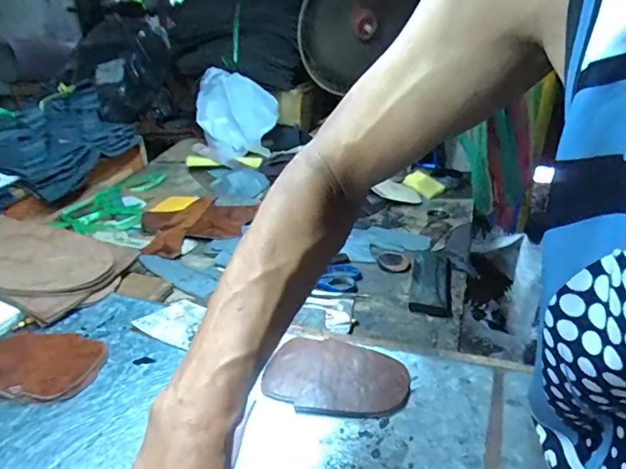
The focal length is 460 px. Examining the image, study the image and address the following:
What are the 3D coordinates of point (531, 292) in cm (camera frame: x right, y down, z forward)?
(46.9, 12.4, 98.2)

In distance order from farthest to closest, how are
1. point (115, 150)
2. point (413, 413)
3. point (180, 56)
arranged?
point (180, 56) > point (115, 150) > point (413, 413)

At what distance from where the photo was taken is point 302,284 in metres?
0.35

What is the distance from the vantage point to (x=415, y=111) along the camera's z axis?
29.3 cm

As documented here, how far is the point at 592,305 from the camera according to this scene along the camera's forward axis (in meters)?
0.24

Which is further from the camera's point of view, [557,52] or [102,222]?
[102,222]

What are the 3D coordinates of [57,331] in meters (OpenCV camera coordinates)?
(-0.341, 0.130, 0.612)

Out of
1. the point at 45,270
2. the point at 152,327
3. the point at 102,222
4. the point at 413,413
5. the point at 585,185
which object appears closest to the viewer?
the point at 585,185

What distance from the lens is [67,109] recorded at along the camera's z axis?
1070 millimetres

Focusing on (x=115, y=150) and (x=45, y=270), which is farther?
(x=115, y=150)

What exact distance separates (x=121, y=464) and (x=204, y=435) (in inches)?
8.45

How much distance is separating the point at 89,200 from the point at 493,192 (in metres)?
0.90

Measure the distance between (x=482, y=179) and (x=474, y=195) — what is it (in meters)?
0.05

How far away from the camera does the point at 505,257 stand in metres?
1.15

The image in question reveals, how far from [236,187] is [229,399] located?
0.85 meters

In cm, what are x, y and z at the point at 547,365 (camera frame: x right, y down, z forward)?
(14.6, 8.2, 28.6)

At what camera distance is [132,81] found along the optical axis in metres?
1.37

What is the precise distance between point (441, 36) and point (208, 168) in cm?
98.5

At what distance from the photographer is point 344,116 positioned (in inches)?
13.66

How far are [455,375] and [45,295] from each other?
551mm

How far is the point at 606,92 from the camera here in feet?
0.67

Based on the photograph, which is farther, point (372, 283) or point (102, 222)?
point (102, 222)

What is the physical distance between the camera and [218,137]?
1197 millimetres
